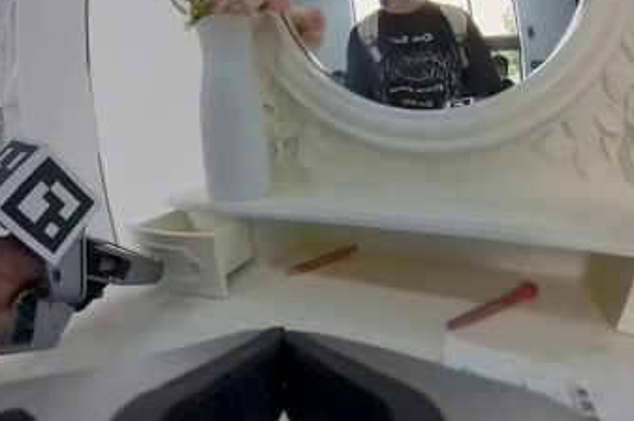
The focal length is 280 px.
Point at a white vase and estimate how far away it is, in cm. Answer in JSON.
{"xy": [232, 94], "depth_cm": 33.3}
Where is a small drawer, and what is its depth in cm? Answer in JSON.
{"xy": [202, 249], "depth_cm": 29.1}
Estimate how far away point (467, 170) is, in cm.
29.4
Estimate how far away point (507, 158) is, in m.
0.268
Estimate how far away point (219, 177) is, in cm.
34.4
